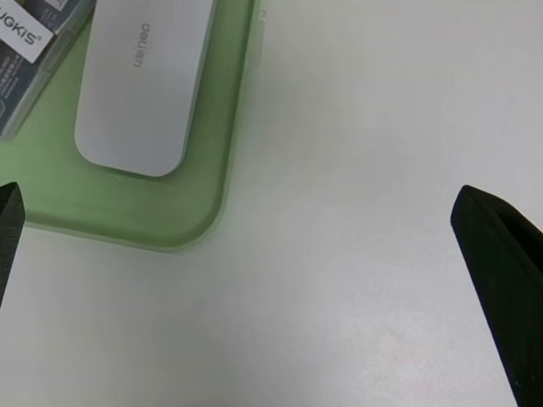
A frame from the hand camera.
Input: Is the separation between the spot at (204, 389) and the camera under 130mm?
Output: no
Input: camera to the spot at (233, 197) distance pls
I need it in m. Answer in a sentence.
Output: In this image, the depth of the spot at (233, 197) is roughly 0.322m.
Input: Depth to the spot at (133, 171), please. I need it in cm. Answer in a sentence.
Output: From the viewpoint of this photo, the spot at (133, 171) is 29.9cm away.
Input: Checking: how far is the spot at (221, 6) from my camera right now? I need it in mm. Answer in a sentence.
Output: The camera is separated from the spot at (221, 6) by 318mm.
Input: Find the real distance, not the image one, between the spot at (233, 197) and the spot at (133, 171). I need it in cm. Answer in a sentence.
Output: Going straight from the spot at (233, 197) to the spot at (133, 171) covers 5.9cm.
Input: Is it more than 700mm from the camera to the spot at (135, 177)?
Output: no
